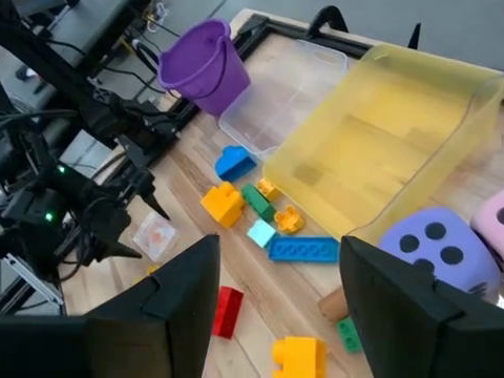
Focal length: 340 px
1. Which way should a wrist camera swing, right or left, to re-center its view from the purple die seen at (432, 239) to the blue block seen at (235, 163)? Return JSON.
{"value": "left"}
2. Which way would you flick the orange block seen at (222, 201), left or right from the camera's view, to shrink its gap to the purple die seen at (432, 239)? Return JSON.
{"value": "right"}
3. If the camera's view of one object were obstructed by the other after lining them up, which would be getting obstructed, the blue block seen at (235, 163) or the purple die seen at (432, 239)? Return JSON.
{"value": "the blue block"}
